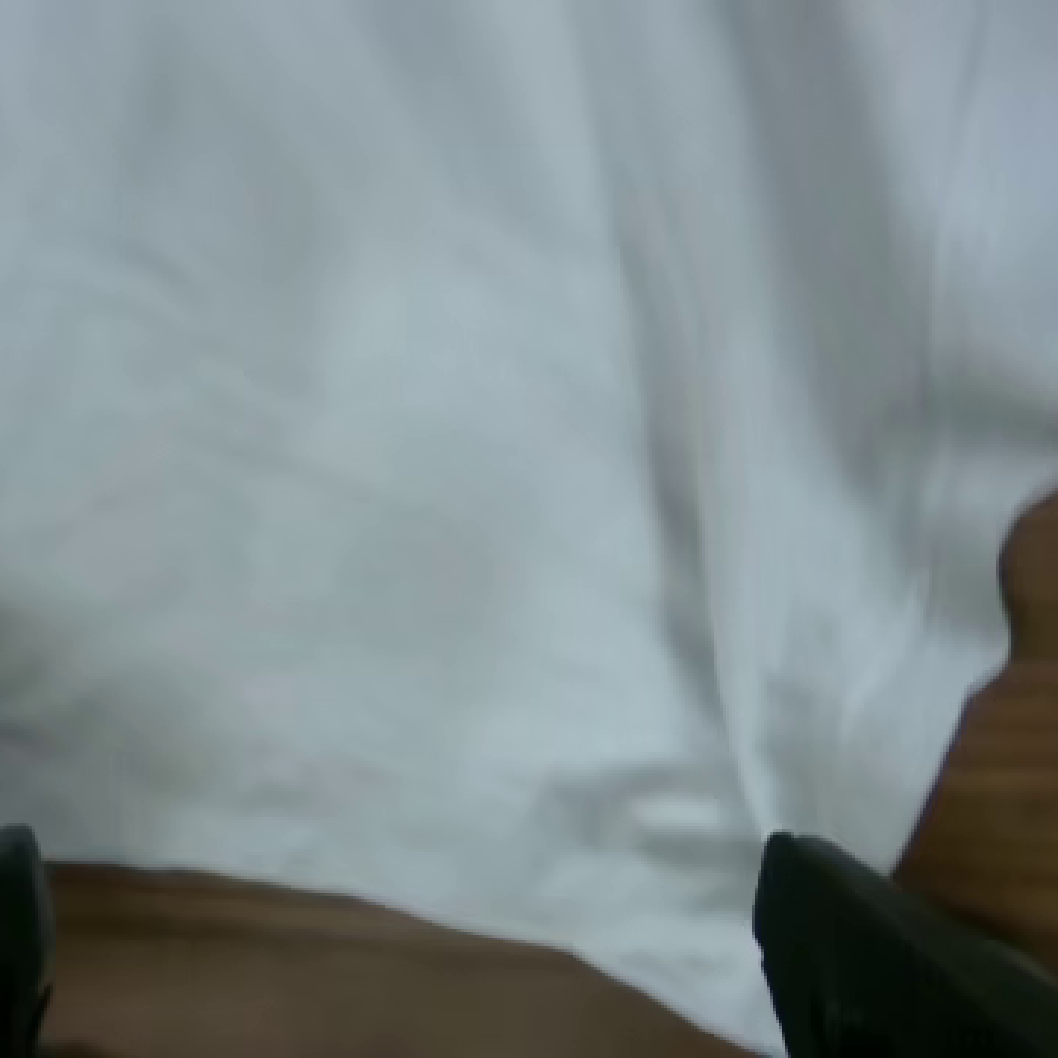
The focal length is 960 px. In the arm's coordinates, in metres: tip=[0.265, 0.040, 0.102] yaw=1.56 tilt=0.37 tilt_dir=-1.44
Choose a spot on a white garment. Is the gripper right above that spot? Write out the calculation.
White garment: pixel (286, 442)
Spot straight below the gripper: (632, 450)
Gap right in the picture ≈ -0.080 m
Gap up in the picture ≈ -0.011 m
Picture right, in the arm's axes = (cos(yaw), sin(yaw)) = (cos(1.56), sin(1.56)) = (0.011, 1.000)
Picture up, in the arm's axes = (-sin(yaw), cos(yaw)) = (-1.000, 0.011)
Move = gap right * picture right + gap up * picture up = -0.080 * (0.011, 1.000) + (-0.011) * (-1.000, 0.011) = (0.010, -0.080) m
New position = tip + move = (0.265, 0.040) + (0.010, -0.080) = (0.275, -0.040) m
Distance to move = sqrt(0.010^2 + (-0.080)^2) = 0.081 m
Lined up (within 0.02 m)? 0.081 >= 0.02, so no
